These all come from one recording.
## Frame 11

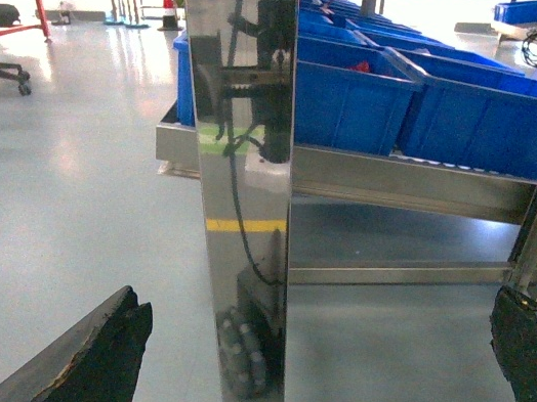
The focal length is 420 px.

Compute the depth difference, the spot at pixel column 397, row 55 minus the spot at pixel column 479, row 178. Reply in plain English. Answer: Roughly 131 millimetres farther from the camera.
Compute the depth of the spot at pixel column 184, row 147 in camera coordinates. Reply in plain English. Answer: Roughly 809 millimetres from the viewpoint.
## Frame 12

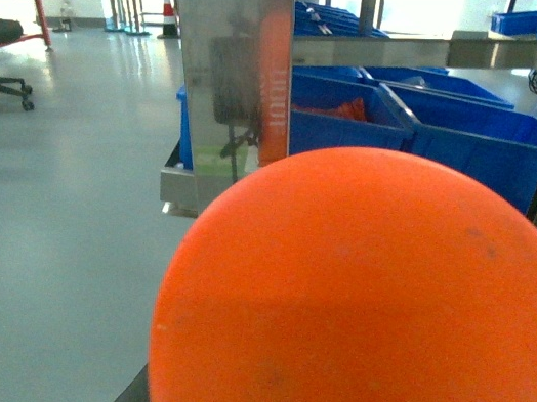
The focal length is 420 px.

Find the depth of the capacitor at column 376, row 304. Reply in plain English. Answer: It's about 65 millimetres away.
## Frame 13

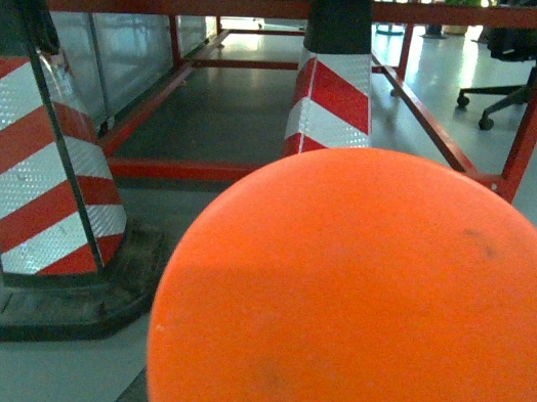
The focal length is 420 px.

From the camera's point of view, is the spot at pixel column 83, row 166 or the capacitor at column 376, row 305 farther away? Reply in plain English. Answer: Looks like the spot at pixel column 83, row 166.
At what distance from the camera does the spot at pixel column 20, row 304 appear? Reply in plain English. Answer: It's about 797 millimetres away.
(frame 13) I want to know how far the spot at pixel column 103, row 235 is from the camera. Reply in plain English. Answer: About 828 millimetres.
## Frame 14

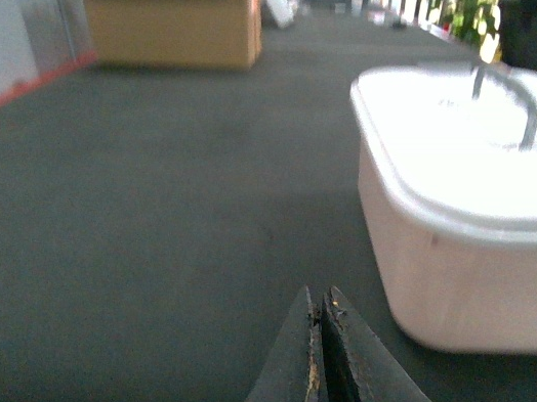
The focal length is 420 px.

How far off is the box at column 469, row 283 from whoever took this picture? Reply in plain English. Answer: Depth: 275 millimetres.
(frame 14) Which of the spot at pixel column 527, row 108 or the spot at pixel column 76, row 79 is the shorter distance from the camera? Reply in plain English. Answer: The spot at pixel column 527, row 108 sits closer.
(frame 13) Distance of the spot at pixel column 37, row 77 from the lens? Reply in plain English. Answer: Estimated at 666 millimetres.
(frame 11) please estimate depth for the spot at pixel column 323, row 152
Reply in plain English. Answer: Approximately 816 millimetres.
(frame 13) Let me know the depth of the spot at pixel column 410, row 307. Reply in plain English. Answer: Roughly 68 millimetres from the viewpoint.
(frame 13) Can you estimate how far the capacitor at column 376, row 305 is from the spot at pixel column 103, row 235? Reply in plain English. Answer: Looks like 836 millimetres.
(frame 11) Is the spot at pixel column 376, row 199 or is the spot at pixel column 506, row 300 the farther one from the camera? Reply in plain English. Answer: My answer is the spot at pixel column 376, row 199.
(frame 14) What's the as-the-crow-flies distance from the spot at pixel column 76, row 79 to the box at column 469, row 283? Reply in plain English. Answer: Looks like 1086 millimetres.
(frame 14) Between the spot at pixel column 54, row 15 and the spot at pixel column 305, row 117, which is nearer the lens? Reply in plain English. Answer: The spot at pixel column 305, row 117.
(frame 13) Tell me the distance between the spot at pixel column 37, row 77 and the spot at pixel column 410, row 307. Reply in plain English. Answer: Around 746 millimetres, point to point.
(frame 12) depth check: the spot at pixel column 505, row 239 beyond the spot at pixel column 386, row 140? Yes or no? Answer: no
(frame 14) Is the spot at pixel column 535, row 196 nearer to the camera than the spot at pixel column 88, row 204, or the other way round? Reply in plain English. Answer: The spot at pixel column 535, row 196 is nearer the lens.
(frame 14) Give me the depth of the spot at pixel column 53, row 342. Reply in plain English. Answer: Roughly 363 millimetres.
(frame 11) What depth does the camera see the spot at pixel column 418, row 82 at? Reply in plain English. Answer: I'd say 803 millimetres.
